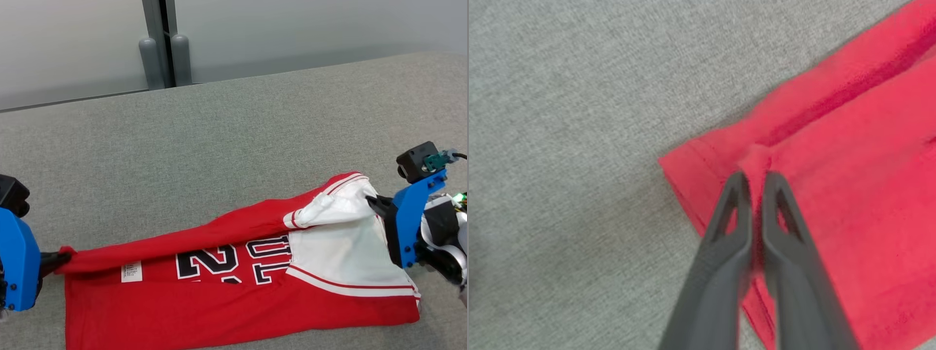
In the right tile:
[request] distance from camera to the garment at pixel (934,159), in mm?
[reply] The camera is 171 mm from the garment at pixel (934,159).
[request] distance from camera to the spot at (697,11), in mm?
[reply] The camera is 169 mm from the spot at (697,11).
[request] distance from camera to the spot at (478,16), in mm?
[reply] The camera is 168 mm from the spot at (478,16).
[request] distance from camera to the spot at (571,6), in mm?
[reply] The camera is 169 mm from the spot at (571,6).
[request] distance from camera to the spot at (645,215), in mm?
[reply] The camera is 171 mm from the spot at (645,215).
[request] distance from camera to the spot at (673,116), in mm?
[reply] The camera is 170 mm from the spot at (673,116).
